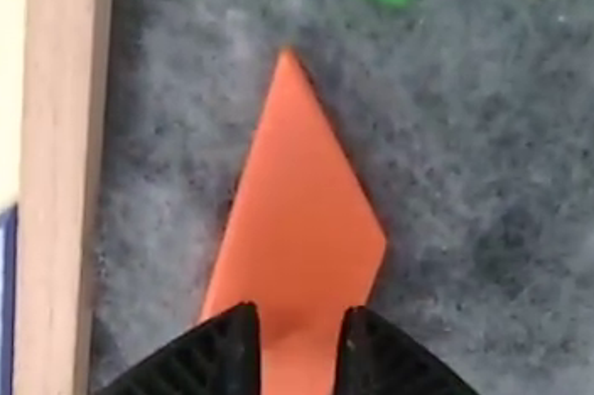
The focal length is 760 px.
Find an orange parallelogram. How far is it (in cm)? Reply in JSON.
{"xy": [297, 228], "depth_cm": 12.6}
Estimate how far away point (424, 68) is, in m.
0.12
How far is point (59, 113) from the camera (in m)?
0.12
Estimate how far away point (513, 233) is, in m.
0.13
